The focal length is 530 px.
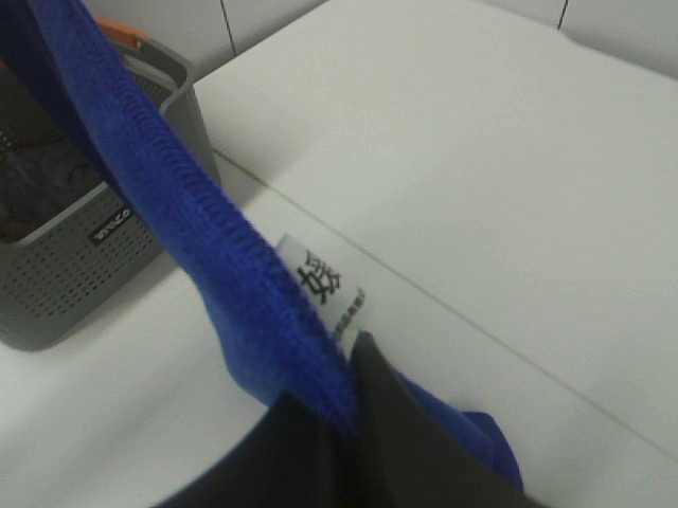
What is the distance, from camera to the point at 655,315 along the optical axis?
0.58 m

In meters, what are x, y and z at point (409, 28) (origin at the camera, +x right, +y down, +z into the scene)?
(0.120, -0.355, 0.909)

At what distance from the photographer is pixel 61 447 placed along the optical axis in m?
0.55

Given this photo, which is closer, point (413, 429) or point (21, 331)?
point (413, 429)

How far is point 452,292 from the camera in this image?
61.6cm

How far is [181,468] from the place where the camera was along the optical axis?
20.77 inches

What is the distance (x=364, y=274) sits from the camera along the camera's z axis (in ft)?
2.10

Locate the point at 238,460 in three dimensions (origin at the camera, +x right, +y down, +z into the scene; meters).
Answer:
(-0.013, 0.030, 0.070)

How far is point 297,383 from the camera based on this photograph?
9.1cm

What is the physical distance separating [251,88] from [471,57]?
1.167ft

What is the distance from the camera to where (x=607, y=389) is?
53.9cm

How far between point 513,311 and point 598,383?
4.25 inches

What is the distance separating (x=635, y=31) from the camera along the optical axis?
792 millimetres

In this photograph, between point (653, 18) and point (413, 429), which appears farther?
point (653, 18)

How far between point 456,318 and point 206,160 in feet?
1.14

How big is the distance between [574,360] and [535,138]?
1.061 ft

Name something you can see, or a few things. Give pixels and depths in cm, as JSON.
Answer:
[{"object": "basket", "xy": [75, 254], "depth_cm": 53.4}]

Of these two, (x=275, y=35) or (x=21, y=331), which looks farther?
(x=275, y=35)
